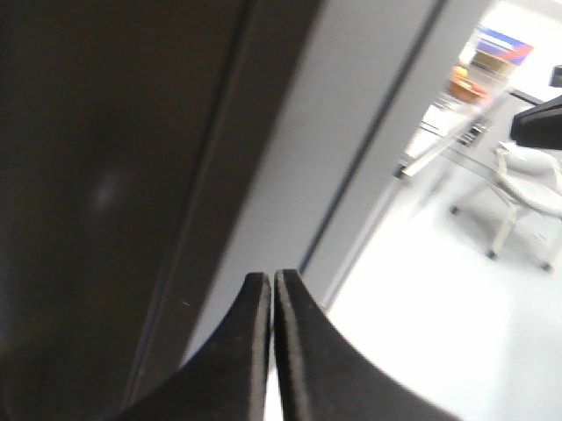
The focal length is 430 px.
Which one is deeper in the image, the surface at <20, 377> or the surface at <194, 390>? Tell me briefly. The more distant is the surface at <20, 377>.
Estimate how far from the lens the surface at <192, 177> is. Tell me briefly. The depth is 53.2 cm.
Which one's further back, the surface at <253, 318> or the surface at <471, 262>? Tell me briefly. The farther one is the surface at <471, 262>.
